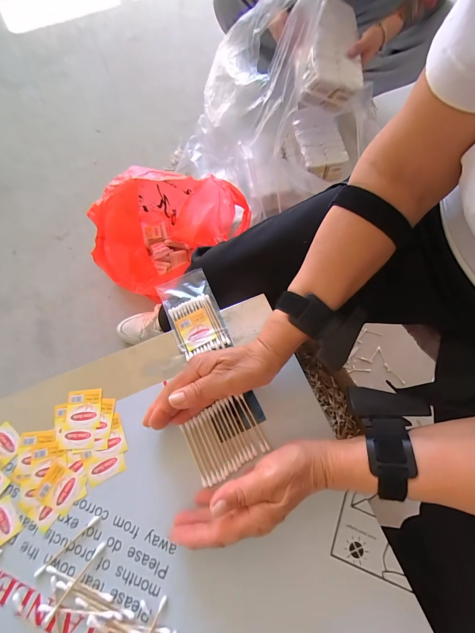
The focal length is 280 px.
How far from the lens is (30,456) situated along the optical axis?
0.313 metres

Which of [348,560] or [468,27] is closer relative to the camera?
[468,27]

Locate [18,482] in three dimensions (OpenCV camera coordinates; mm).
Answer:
(-239, 182, 306)

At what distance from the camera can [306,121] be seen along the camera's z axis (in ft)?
2.457

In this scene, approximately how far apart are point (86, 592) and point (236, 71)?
856mm

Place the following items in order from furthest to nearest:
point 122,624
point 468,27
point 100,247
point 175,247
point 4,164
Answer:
point 4,164
point 175,247
point 100,247
point 122,624
point 468,27

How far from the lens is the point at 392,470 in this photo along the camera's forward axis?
0.228 metres

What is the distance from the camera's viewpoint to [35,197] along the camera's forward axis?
934mm

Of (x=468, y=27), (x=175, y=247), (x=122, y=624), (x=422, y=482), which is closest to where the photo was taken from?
(x=468, y=27)

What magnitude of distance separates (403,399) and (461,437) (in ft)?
0.163

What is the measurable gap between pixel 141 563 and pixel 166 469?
8.6cm

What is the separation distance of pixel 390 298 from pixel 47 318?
3.043 ft

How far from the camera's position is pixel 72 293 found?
0.890 m

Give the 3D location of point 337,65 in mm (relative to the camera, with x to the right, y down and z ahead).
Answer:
(201, -503, 560)

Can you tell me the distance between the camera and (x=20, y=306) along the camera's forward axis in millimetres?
858

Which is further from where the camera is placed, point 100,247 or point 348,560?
point 100,247

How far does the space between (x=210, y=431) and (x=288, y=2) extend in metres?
0.744

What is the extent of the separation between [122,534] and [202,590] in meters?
0.096

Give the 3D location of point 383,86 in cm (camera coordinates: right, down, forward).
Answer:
(42.2, -66.3, 80.5)

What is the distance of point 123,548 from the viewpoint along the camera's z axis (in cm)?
28.7

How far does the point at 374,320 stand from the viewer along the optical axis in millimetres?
392

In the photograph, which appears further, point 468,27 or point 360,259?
point 360,259

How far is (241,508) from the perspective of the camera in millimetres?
237
